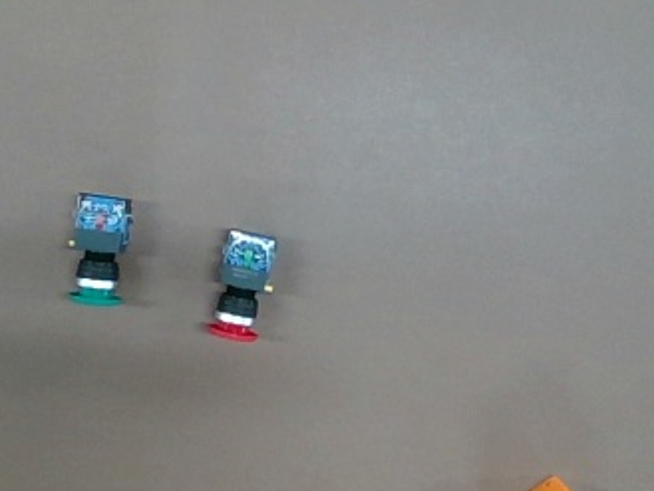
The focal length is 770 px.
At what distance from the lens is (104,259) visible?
0.545 meters

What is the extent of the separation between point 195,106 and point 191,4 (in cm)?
7.1

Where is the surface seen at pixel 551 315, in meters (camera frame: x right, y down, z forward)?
(0.169, 0.053, 0.582)

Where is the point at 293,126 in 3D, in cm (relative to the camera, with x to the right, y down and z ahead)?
(-2.5, -8.6, 56.3)

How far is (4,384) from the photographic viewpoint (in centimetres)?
56.9

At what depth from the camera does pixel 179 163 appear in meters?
0.561

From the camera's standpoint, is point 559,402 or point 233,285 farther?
point 559,402

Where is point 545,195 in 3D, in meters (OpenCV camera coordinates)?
(0.162, -0.037, 0.574)

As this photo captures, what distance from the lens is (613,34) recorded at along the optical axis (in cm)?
56.6

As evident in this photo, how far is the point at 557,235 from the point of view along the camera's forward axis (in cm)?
57.8

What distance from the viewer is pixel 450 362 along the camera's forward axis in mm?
583

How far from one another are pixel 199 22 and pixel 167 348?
0.239 m

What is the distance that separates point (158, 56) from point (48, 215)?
0.462ft

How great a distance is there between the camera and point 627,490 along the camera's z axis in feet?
1.958

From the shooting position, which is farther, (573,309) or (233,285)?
(573,309)

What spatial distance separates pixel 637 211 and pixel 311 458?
1.009 ft

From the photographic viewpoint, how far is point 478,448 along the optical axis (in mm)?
589

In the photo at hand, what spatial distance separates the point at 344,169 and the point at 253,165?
0.219 ft

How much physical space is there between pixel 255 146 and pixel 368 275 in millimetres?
126

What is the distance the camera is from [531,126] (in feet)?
1.868
